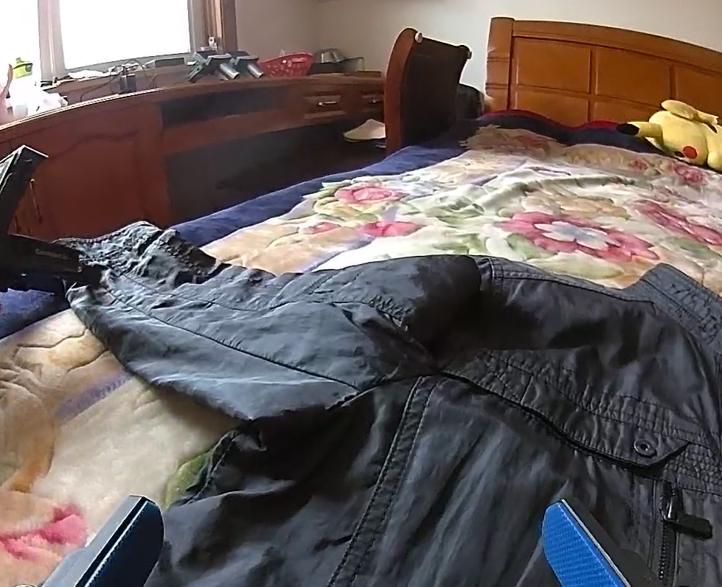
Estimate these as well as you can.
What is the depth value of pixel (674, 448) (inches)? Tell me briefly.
From the lens, pixel (674, 448) is about 7.3 in away.
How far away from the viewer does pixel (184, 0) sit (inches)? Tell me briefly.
Along the camera's viewing axis, pixel (184, 0) is 60.0 in out.
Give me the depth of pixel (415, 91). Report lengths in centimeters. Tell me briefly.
The range from the camera to pixel (415, 91) is 122.1 cm.
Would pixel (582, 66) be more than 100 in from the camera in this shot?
No.
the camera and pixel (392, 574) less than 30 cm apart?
Yes.
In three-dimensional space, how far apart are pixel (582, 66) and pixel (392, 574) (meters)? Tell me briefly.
distance from pixel (582, 66) to pixel (392, 574) is roughly 1.886 m
